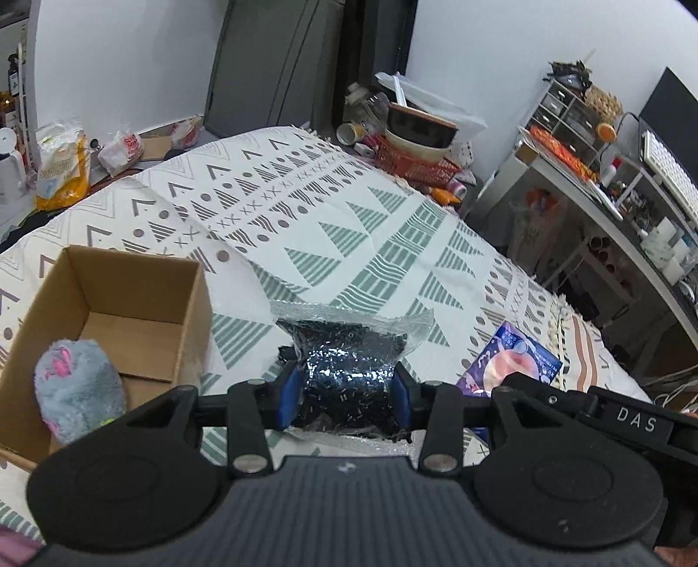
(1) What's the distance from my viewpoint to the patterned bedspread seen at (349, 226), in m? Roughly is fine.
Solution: 0.50 m.
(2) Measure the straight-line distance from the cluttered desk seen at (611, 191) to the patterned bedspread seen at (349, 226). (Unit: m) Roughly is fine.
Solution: 0.75 m.
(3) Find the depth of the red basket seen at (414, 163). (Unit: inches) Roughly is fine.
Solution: 25 in.
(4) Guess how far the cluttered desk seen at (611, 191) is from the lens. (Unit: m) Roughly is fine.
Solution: 0.63 m.
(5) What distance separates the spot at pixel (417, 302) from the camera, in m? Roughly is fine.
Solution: 0.42 m.
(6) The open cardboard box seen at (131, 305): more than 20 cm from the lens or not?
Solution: Yes.
